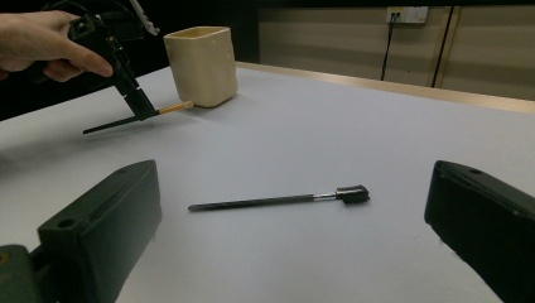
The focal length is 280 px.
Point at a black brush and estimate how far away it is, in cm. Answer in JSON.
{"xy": [278, 201], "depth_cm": 24.9}
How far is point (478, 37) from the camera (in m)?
1.163
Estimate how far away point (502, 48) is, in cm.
113.9
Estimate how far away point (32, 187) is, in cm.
30.3
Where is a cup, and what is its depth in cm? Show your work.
Location: (201, 62)
Edges: (173, 72), (234, 61)
Size in the image = sqrt((234 - 173)^2 + (72 - 61)^2) = 62 px
True size ≈ 9.6 cm
Distance from the camera = focal length * true size / size in the image = 280 * 9.6 / 62 = 43.4 cm
